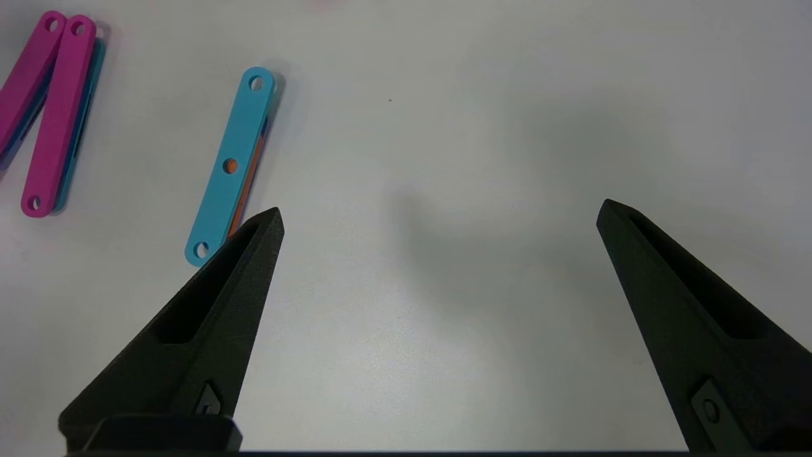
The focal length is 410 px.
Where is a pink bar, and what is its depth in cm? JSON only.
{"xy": [68, 77], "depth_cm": 25.3}
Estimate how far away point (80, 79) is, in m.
0.253
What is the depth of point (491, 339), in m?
0.215
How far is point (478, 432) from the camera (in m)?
0.210
